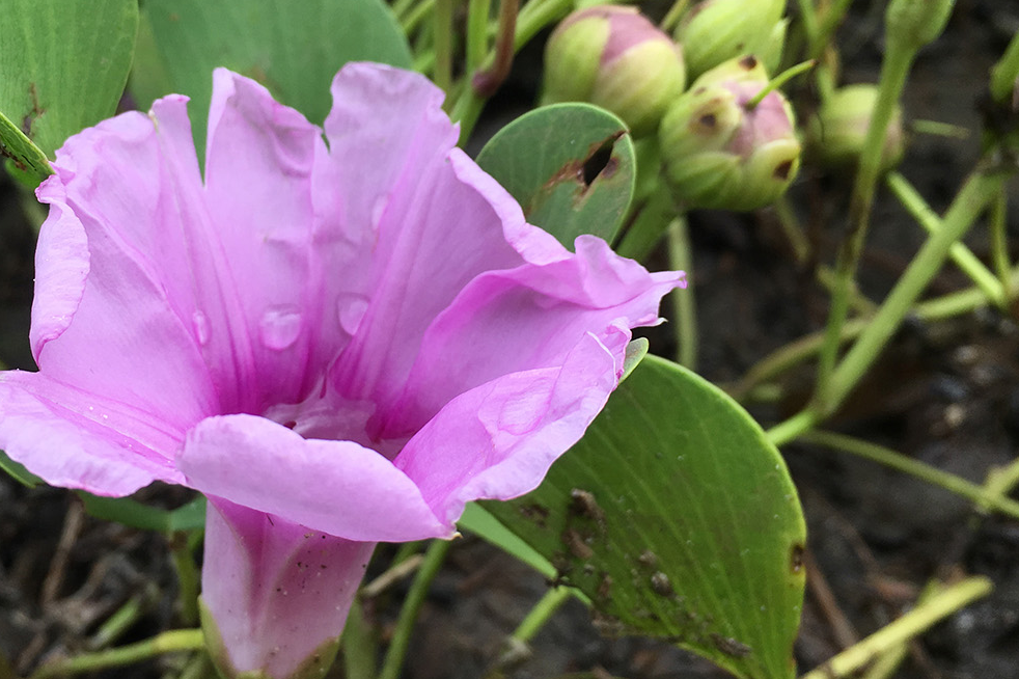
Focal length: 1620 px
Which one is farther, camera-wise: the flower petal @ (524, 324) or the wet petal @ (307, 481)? the flower petal
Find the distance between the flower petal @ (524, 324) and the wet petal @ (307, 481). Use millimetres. ~31 mm
